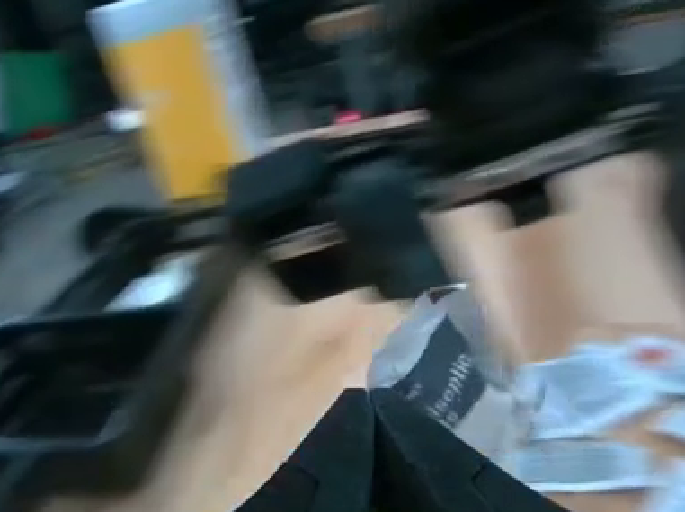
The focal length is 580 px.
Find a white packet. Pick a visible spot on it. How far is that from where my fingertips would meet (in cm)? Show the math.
Where the fingertips would meet: pixel (372, 419), depth ≈ 11.0 cm
White packet: pixel (560, 466), depth ≈ 25.3 cm
Forward = object depth - fingertip depth = 25.3 - 11.0 = 14.3 cm
Right of the fingertips ≈ 9.5 cm
Down from the fingertips ≈ 4.6 cm
Total distance = √(forward² + right² + down²) = √(14.3² + 9.5² + 4.6²) = 17.8 cm
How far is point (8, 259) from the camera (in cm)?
324.3
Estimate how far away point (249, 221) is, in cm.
18.6
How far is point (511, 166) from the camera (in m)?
0.18
